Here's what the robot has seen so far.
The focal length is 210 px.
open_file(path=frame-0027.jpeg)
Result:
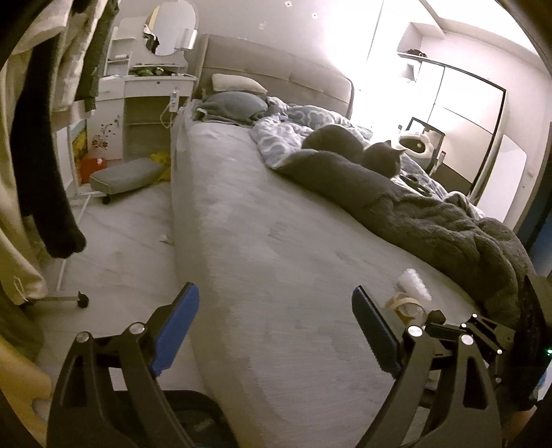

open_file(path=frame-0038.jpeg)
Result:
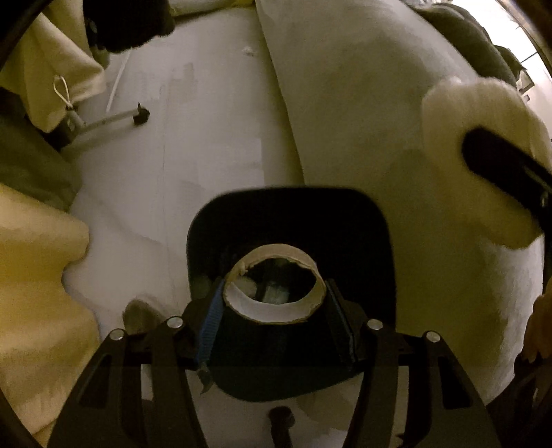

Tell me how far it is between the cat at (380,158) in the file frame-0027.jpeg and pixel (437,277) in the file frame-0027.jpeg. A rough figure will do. 32 cm
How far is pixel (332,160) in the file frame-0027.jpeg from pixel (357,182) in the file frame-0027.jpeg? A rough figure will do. 7 cm
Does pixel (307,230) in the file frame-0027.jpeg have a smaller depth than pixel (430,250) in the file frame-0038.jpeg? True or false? false
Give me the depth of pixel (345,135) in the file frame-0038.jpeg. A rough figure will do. 27 cm
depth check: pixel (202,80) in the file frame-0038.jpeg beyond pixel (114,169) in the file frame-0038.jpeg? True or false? true
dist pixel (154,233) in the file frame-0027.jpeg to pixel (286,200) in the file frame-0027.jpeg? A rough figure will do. 69 cm
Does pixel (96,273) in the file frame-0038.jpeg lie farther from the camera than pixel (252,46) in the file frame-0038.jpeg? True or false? false
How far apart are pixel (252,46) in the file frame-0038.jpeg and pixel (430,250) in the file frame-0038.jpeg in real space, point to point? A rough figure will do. 85 cm
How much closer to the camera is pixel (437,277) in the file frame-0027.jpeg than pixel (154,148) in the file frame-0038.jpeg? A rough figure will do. 12 cm
